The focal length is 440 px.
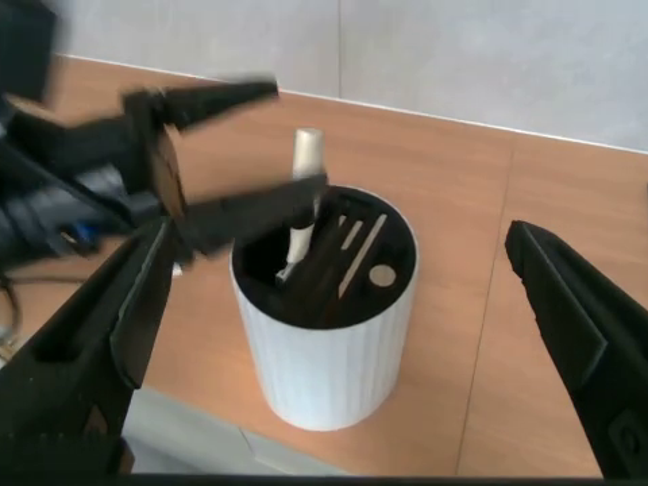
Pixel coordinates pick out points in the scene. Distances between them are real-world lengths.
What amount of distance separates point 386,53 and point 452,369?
0.506 meters

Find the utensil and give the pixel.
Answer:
(304, 170)

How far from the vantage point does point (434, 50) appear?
2.250 ft

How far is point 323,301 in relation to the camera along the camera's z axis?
0.330 m

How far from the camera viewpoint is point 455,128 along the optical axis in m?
0.753

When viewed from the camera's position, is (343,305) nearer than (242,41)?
Yes

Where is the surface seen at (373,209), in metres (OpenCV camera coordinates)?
(0.041, -0.028, 0.376)

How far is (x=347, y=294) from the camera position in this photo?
0.333m

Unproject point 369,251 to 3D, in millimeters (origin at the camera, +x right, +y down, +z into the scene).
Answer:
(36, 7, 357)

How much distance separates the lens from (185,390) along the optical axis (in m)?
0.486

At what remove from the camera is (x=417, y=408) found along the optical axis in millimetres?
461

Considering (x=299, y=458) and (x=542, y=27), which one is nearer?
(x=299, y=458)

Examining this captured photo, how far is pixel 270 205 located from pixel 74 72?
99.0 centimetres

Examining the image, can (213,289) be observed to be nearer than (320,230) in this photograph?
No

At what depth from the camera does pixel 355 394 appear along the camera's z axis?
39.0 centimetres

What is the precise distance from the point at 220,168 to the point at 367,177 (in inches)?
10.24

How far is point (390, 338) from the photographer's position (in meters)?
0.357

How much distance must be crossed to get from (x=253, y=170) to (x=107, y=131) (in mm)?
515
